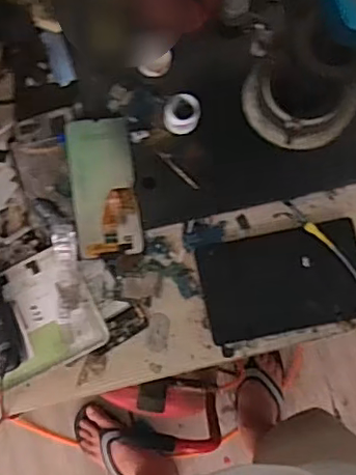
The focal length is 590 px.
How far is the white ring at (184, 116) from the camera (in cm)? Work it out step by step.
Opposite edges: (182, 93), (182, 135)
Real size ≈ 4.7 cm
Size in pixels = 135 - 93 = 42 px
Distance from the camera = focal length * real size / size in pixels = 590 * 4.7 / 42 = 66.0 cm
